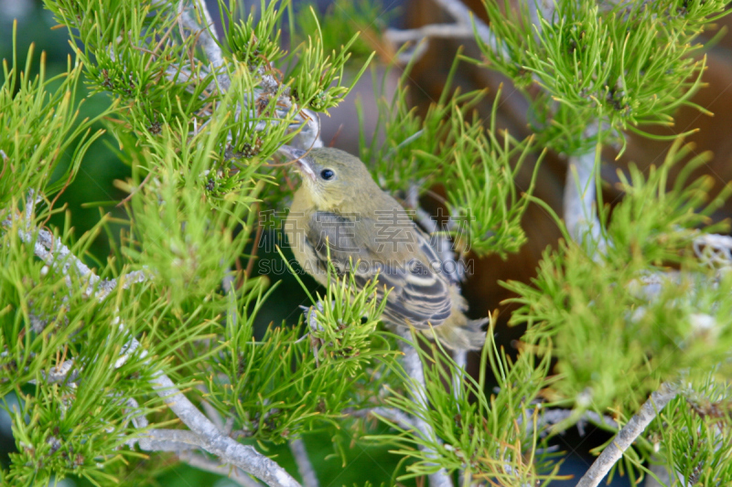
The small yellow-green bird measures 4.8 cm across.
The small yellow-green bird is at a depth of 28.8 cm.
